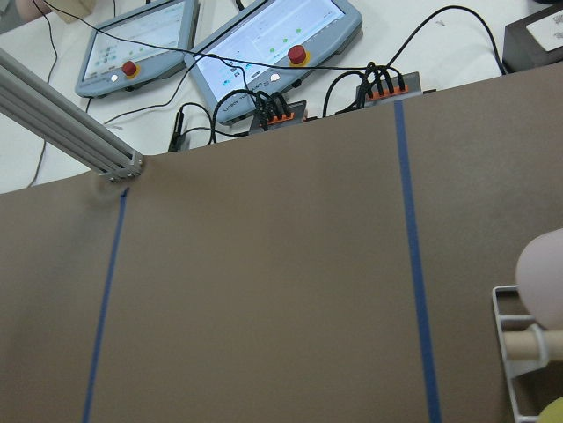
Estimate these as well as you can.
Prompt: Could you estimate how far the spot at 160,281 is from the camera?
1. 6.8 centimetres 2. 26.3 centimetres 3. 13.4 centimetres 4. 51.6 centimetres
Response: 4

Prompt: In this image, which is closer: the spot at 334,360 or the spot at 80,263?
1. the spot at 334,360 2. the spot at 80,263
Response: 1

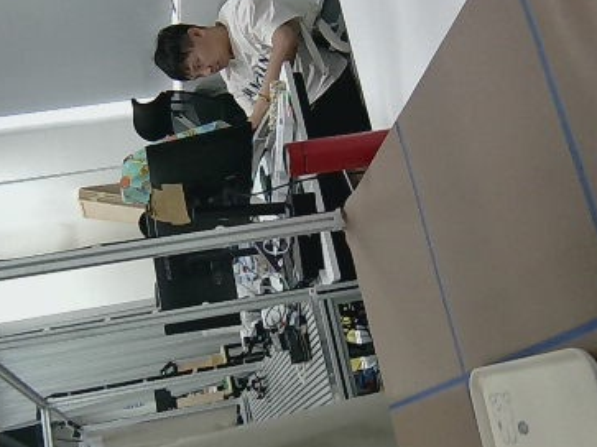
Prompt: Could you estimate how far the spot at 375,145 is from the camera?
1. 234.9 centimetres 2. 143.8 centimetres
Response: 2

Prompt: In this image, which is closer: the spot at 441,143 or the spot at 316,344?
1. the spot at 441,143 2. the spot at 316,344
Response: 1

